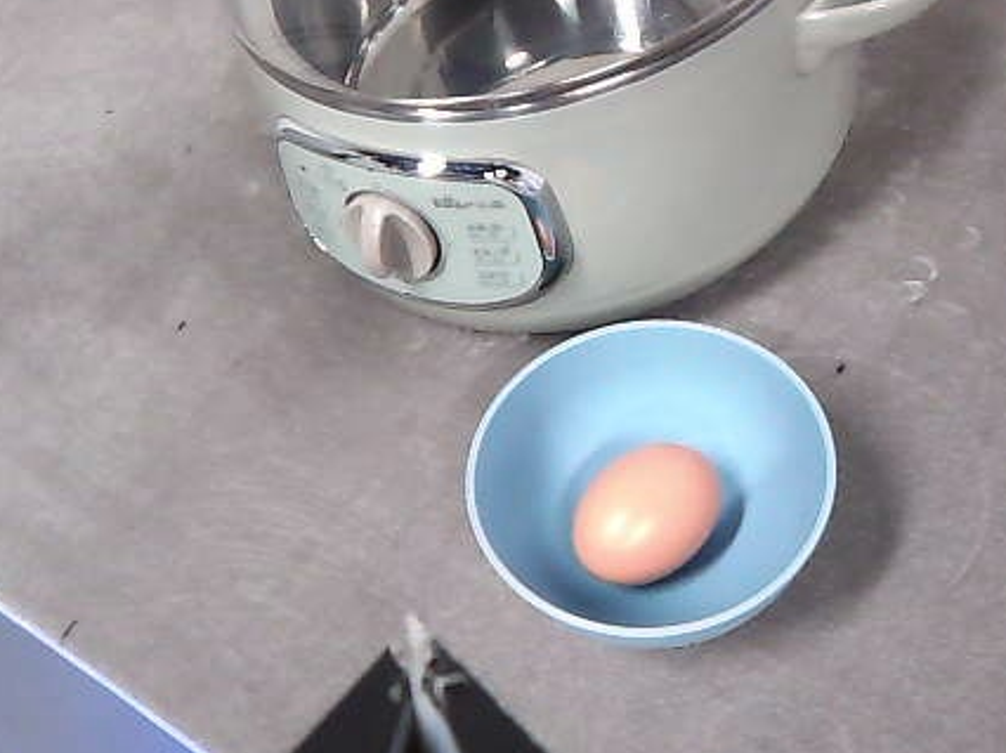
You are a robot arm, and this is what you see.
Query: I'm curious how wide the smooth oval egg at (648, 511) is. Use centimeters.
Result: That'd be about 5.6 cm.
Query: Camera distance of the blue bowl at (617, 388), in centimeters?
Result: It's about 39.5 cm away.
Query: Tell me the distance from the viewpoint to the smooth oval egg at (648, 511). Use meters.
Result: Close to 0.363 m.
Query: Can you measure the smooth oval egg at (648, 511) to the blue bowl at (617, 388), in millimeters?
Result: Just about 55 mm.
